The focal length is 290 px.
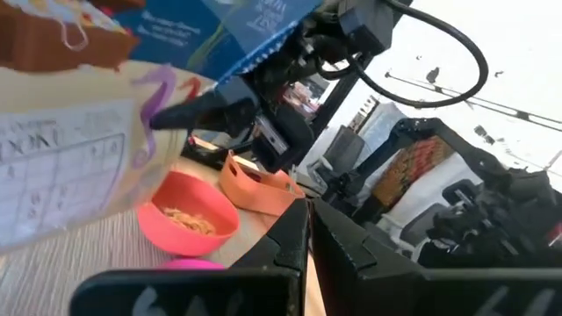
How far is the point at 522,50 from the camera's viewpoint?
9.636 feet

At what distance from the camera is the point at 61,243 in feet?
1.01

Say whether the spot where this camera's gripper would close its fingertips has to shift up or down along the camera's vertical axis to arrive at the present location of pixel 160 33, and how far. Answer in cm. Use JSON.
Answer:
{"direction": "up", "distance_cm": 8.0}

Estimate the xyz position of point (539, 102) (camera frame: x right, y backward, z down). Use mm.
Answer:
(2667, -2939, -611)

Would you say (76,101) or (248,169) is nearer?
(76,101)

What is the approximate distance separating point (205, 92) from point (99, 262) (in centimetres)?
24.8

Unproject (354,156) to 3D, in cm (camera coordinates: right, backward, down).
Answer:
(86.2, -347.9, -5.1)

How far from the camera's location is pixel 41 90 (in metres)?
0.11

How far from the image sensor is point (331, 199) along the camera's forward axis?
959 millimetres

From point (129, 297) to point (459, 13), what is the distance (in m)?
4.29

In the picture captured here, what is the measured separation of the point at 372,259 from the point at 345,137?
11.585 feet

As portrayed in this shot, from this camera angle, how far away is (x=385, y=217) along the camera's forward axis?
3.07 m

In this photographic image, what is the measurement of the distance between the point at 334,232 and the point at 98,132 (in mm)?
137

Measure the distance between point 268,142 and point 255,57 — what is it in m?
0.08

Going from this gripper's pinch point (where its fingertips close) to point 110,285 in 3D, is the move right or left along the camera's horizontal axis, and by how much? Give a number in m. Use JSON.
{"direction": "left", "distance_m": 0.032}

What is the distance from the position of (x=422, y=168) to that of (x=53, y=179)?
3.43m

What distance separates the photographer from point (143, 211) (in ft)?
1.17

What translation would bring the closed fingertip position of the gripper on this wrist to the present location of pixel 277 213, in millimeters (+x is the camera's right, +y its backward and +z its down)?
(-24, -605, 113)

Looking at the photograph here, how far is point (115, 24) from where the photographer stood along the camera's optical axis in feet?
0.38

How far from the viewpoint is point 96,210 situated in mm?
195

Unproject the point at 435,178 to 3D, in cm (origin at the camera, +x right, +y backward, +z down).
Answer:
(162.2, -301.7, 18.9)

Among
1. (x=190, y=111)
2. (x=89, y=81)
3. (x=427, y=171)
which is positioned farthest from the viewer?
(x=427, y=171)

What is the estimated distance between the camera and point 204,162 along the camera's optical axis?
0.73 m

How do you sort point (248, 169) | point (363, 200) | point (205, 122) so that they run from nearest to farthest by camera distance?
point (205, 122) → point (248, 169) → point (363, 200)

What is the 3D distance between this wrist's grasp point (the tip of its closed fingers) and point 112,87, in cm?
11.2

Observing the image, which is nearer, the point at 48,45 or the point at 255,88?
the point at 48,45

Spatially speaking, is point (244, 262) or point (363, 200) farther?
point (363, 200)
